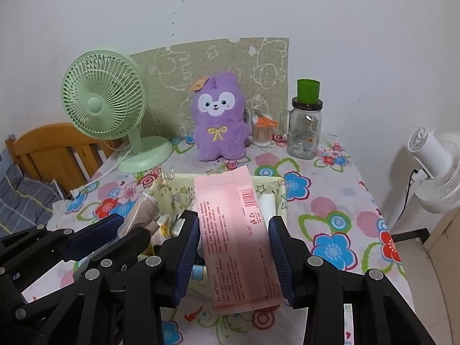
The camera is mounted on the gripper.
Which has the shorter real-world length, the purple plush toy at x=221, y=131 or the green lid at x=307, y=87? the green lid
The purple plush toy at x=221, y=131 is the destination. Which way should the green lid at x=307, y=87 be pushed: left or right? left
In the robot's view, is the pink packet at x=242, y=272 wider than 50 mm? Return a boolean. false
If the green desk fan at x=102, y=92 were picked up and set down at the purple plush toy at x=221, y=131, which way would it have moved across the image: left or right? right
